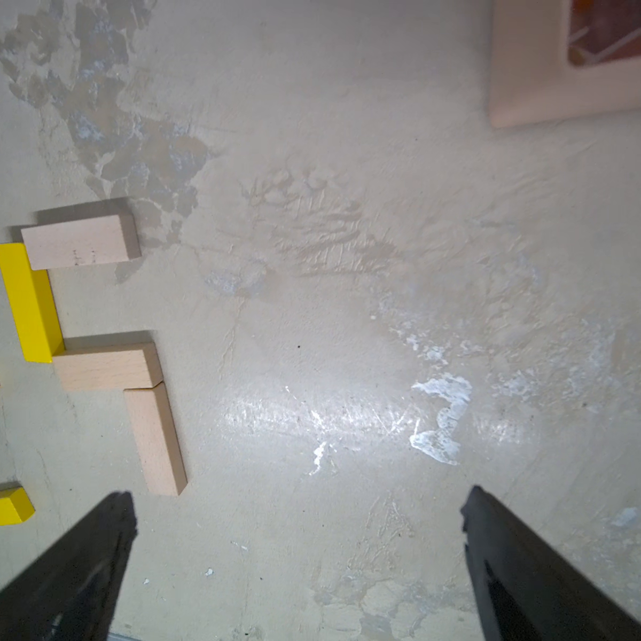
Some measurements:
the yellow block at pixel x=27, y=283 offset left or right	left 20.9 cm
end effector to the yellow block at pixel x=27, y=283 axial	19.2 cm
